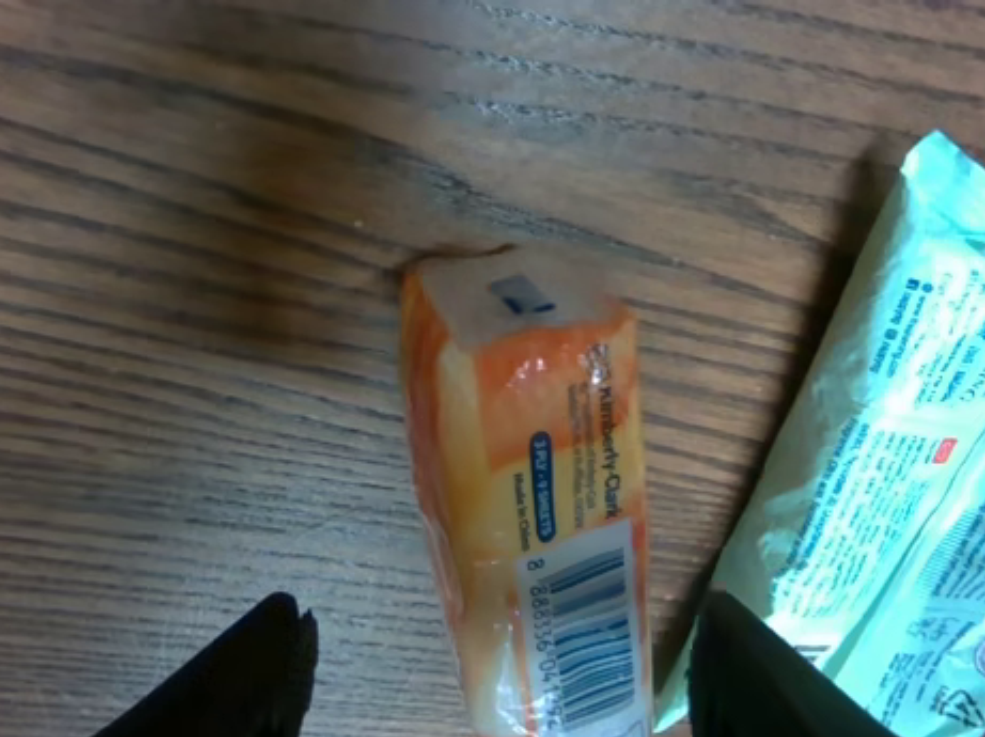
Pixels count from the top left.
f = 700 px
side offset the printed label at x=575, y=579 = 1 centimetre to the right
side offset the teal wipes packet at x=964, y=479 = 9 centimetres to the right
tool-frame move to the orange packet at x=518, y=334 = 0 centimetres to the right, then 4 centimetres up, then 0 centimetres back
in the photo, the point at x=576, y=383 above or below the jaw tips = above
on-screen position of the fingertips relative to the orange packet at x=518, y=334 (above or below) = below
